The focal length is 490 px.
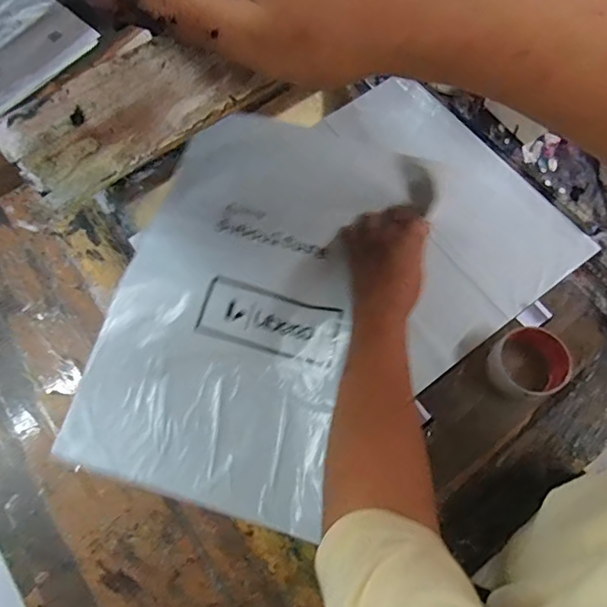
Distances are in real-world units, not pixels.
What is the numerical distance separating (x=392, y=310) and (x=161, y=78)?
0.342 metres

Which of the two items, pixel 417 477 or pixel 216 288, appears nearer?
pixel 417 477

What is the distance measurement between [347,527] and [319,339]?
0.302 metres

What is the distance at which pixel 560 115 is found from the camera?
223mm

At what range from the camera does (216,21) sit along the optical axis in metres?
0.187

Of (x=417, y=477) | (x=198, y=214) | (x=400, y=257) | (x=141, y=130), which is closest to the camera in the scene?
(x=141, y=130)

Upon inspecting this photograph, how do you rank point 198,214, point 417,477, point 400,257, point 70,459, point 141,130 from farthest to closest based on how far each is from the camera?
point 198,214 > point 70,459 > point 400,257 > point 417,477 > point 141,130

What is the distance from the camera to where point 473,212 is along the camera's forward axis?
67.5 cm

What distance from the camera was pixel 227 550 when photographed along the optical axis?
0.541m

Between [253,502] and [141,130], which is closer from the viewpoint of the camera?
[141,130]

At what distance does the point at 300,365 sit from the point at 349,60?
1.421 feet

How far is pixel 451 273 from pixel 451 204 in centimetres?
9.9

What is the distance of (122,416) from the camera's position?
58.8cm

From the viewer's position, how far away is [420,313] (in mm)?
640

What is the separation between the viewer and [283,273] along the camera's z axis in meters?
0.619

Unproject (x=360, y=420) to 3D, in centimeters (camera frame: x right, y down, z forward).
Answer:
(4.5, 9.3, 38.8)

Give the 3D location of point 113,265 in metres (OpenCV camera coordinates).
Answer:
(-0.262, -0.052, 0.670)

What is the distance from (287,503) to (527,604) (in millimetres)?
290

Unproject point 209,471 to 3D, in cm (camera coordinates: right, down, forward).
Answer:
(-10.8, 19.5, 56.3)

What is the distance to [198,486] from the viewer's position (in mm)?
557

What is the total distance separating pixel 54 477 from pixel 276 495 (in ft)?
0.858

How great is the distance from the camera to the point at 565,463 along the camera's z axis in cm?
56.1
